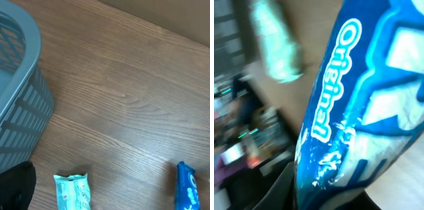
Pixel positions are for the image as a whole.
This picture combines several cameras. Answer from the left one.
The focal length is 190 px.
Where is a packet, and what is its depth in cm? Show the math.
Position in the image: (188, 187)
Edge pixels: (175, 185), (196, 185)
Span in the image = 196 − 175 = 21 px
True span ≈ 4.3 cm
Distance = focal length × true span ÷ span in the image = 190 × 4.3 ÷ 21 = 38.9 cm
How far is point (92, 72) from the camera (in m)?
0.527
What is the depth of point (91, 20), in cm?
57.3
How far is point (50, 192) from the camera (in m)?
0.432
